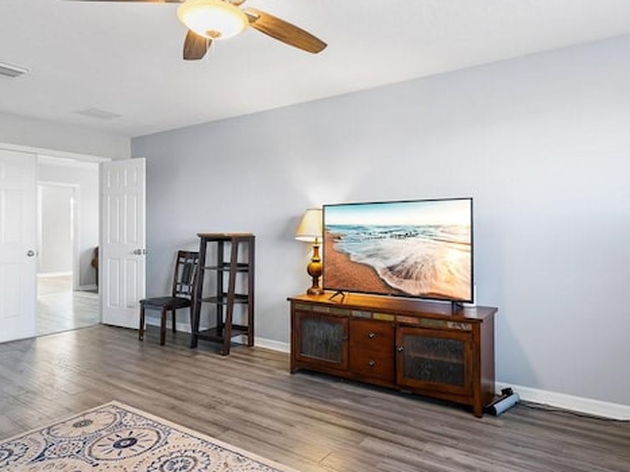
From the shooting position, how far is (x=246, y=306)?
4.76 meters

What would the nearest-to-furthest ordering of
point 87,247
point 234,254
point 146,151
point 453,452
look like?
point 453,452, point 234,254, point 146,151, point 87,247

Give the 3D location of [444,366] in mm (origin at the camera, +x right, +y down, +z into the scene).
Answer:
(884, 885, 2947)

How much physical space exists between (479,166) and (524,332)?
1269 millimetres

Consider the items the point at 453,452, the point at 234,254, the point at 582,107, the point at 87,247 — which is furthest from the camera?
the point at 87,247

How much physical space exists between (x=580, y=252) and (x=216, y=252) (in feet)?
11.9

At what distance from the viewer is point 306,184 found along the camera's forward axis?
13.9 feet

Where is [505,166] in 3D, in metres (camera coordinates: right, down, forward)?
(1.41, -0.52, 3.17)

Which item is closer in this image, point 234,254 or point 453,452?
point 453,452

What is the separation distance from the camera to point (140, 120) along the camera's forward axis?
505 cm

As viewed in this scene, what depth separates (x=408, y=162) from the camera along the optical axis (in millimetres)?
3618

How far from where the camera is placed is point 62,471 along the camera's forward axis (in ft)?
7.32

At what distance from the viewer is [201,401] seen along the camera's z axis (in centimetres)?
313

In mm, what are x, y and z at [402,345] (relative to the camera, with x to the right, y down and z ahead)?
(633, 789, 3119)

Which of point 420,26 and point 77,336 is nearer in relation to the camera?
point 420,26

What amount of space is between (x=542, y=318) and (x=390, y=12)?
2295 mm

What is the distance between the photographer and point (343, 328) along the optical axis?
3.44m

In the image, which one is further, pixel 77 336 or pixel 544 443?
pixel 77 336

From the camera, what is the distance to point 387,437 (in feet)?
8.40

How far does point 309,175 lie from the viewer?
422 cm

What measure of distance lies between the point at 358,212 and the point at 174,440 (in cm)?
208

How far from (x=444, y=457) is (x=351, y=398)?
94 centimetres

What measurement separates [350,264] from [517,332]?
1361mm
